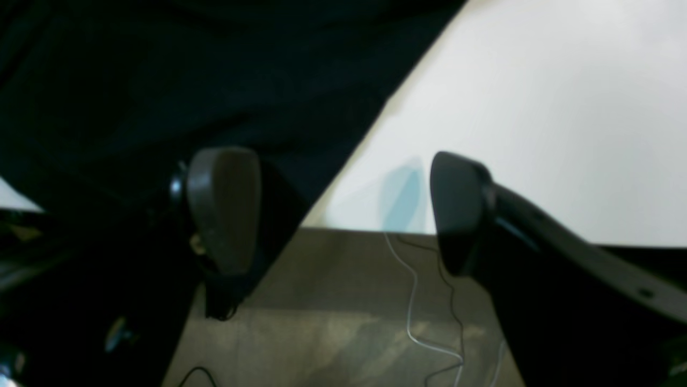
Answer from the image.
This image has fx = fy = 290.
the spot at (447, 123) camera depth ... 11.4 cm.
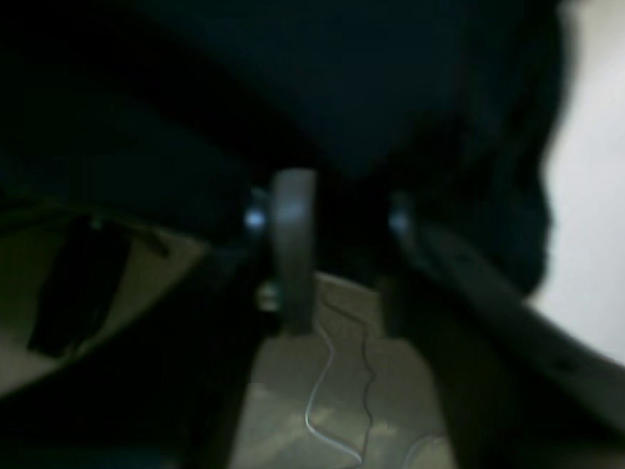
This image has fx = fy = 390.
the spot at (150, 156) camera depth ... 11.8 cm.
